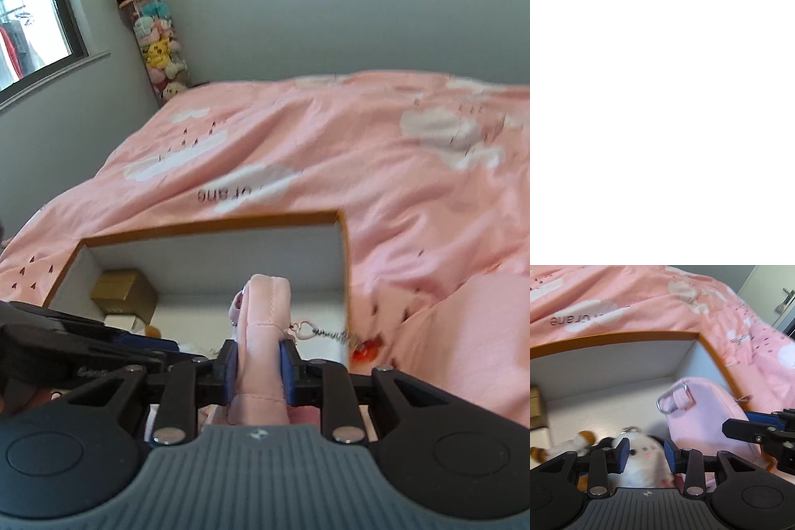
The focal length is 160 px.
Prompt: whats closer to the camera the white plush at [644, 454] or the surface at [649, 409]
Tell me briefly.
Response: The white plush at [644, 454], by the look of it.

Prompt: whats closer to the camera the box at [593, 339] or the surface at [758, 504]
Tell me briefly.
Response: The surface at [758, 504], by the look of it.

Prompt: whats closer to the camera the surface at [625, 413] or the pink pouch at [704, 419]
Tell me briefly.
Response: The pink pouch at [704, 419], by the look of it.

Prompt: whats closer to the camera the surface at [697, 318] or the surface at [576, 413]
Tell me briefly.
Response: The surface at [576, 413], by the look of it.

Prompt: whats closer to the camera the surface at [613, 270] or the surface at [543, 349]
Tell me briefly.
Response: The surface at [543, 349], by the look of it.

